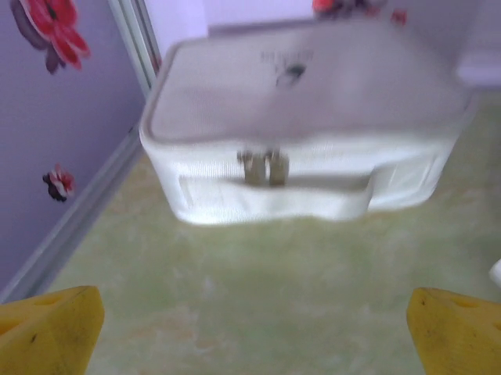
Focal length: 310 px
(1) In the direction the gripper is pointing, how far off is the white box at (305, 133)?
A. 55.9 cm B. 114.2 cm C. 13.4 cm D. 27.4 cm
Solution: C
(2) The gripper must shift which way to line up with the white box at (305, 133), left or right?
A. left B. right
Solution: B
